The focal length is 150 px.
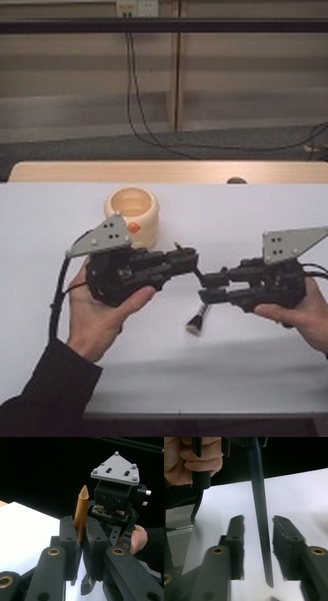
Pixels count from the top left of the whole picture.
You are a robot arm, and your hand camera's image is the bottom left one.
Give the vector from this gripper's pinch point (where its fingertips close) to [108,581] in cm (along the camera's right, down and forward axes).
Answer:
(1.7, 2.4, -3.8)

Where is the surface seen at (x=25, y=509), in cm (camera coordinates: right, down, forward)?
(-22.2, -3.6, 55.9)

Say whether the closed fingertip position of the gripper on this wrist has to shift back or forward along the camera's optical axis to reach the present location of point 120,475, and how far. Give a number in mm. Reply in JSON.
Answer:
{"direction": "forward", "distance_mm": 65}

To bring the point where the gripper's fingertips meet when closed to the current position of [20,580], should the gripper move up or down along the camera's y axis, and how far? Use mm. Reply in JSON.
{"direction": "down", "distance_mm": 17}

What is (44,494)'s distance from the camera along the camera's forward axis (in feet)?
3.990

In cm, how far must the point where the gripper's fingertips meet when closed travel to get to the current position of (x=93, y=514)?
10.2

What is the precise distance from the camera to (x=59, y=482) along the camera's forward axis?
45.48 inches

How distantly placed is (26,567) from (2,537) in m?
0.124

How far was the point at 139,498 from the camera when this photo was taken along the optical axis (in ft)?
0.646

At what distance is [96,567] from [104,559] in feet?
0.038

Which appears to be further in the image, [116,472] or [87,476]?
[87,476]

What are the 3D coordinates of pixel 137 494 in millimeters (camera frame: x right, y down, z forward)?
(69, -30, 195)

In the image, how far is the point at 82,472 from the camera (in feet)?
3.576

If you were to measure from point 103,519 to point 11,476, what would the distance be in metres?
1.261

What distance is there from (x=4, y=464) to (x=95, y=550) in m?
1.399

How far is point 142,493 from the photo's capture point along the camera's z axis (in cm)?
19.1

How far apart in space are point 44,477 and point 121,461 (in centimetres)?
106.5

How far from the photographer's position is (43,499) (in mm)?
1237

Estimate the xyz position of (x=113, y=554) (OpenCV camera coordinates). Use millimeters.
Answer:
(14, 16, 70)

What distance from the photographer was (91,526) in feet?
0.309

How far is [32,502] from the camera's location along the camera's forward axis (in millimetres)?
1273

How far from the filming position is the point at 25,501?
4.220 ft

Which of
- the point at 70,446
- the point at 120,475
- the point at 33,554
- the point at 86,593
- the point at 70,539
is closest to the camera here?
the point at 70,539

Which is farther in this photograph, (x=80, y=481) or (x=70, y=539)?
(x=80, y=481)

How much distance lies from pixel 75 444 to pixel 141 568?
44.00 inches

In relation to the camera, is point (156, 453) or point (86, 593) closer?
point (86, 593)

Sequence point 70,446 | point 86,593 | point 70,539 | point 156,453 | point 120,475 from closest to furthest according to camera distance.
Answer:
1. point 70,539
2. point 86,593
3. point 120,475
4. point 156,453
5. point 70,446
